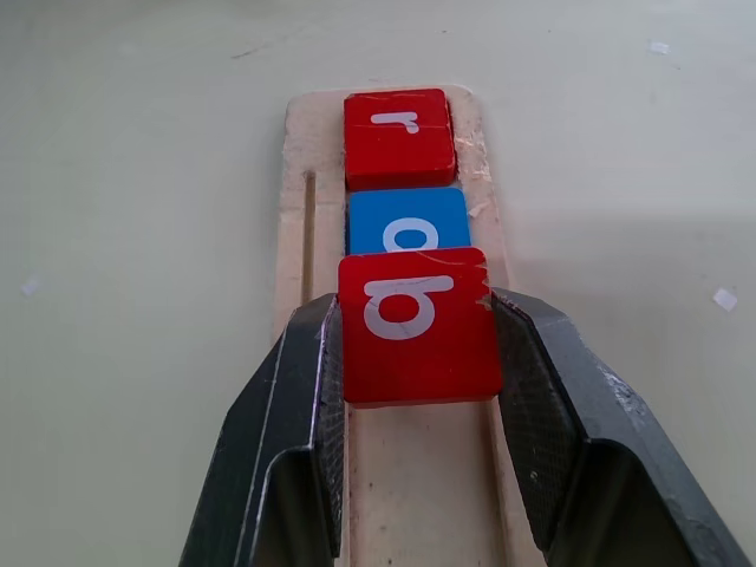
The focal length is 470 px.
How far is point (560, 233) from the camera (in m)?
0.125
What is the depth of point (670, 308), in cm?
11.5
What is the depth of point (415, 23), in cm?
16.2
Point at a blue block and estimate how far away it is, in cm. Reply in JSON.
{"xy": [399, 219], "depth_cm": 11.9}
